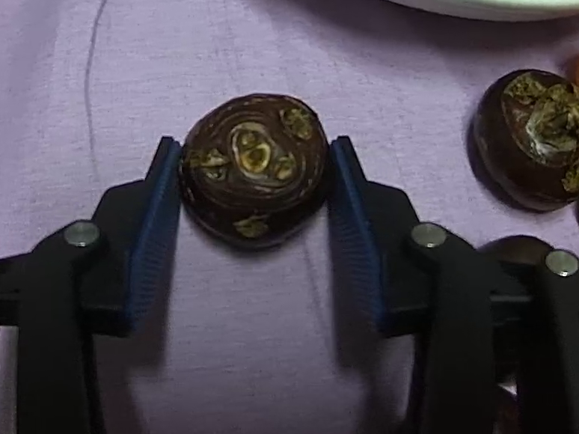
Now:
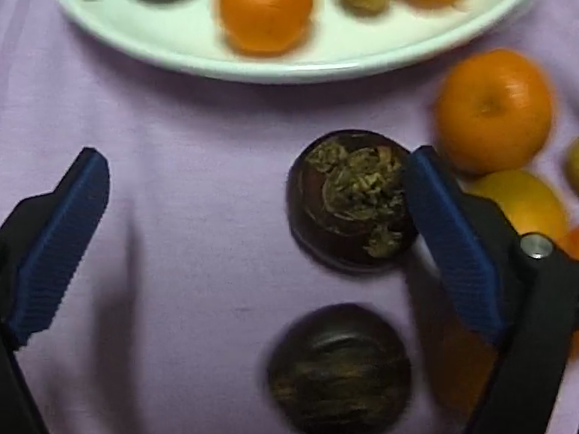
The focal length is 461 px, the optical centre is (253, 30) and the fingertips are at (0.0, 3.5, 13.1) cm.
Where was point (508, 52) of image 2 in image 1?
out of view
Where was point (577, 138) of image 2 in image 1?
out of view
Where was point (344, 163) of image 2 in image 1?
[546, 96]
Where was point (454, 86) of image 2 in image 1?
out of view
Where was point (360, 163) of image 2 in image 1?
[562, 96]
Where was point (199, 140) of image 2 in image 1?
[351, 62]
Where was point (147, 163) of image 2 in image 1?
[298, 81]
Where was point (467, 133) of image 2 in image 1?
out of view
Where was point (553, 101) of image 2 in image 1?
out of view
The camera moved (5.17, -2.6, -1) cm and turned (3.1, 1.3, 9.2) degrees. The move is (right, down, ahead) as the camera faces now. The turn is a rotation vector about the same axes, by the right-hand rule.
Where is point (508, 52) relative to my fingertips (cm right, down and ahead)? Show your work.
Match in image 1: out of view, so can't triangulate
Estimated depth ~ 13.1 cm
Right of the camera ~ 8.1 cm
Down from the camera ~ 0.7 cm
From the fingertips = (right, down, depth) - fingertips = (8.1, 0.7, 13.1) - (0.0, 3.5, 13.1) = (8.1, -2.8, 0.0) cm
Is that point where the fingertips would close? no
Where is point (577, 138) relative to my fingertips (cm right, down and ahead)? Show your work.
Match in image 1: out of view, so can't triangulate
Estimated depth ~ 12.5 cm
Right of the camera ~ 11.0 cm
Down from the camera ~ 3.7 cm
From the fingertips = (right, down, depth) - fingertips = (11.0, 3.7, 12.5) - (0.0, 3.5, 13.1) = (11.0, 0.2, -0.6) cm
Is that point where the fingertips would close? no
